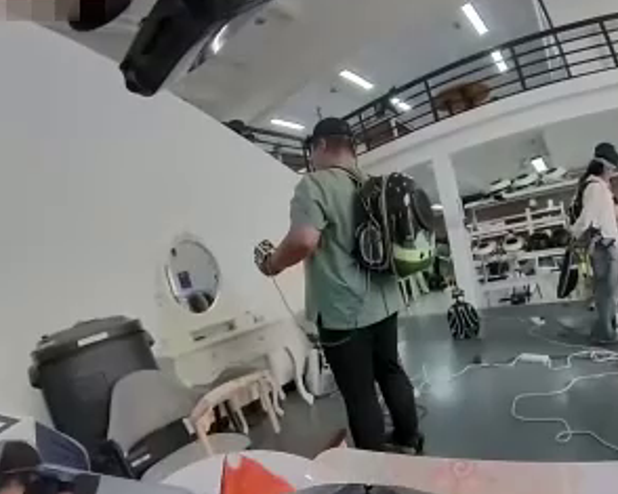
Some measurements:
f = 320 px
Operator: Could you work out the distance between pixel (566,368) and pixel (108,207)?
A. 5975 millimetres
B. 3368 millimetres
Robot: B
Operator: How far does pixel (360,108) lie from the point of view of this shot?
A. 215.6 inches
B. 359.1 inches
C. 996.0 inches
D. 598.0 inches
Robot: A
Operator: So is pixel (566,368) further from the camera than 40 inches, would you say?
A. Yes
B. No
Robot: A
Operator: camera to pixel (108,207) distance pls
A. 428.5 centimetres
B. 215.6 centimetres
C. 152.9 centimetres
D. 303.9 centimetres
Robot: B
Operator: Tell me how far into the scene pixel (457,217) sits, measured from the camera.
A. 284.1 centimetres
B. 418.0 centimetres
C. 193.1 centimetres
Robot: B
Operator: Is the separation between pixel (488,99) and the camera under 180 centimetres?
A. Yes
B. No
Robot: B
